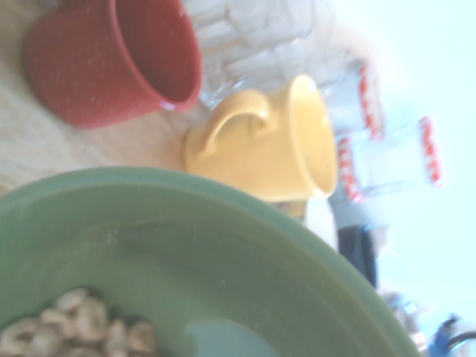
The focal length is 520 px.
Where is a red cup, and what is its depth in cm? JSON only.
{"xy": [109, 60], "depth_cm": 29.5}
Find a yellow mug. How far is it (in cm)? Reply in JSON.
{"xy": [265, 147], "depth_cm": 38.6}
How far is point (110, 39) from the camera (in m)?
0.29
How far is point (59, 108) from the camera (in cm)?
32.0
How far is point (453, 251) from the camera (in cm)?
64.8
